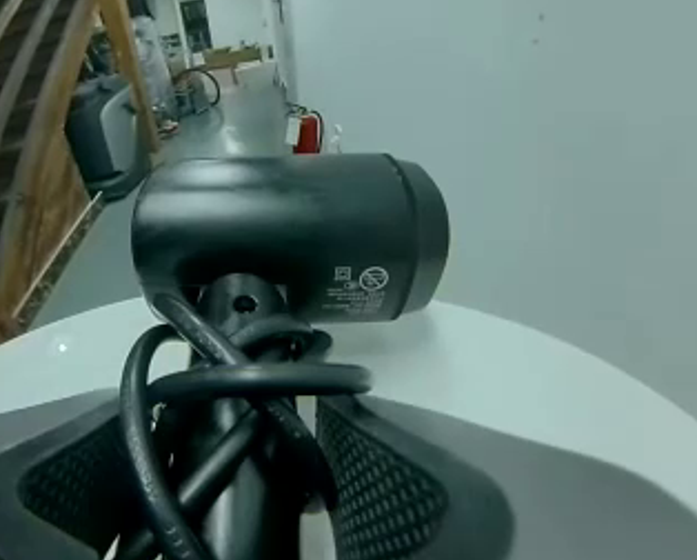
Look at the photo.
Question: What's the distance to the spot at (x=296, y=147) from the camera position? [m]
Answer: 1.50 m

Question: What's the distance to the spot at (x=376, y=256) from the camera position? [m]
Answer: 0.12 m

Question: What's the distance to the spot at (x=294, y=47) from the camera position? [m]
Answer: 1.94 m

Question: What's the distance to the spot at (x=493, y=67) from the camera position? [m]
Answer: 0.36 m

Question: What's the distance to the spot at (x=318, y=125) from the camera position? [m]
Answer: 1.49 m

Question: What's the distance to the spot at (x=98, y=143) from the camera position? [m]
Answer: 1.37 m

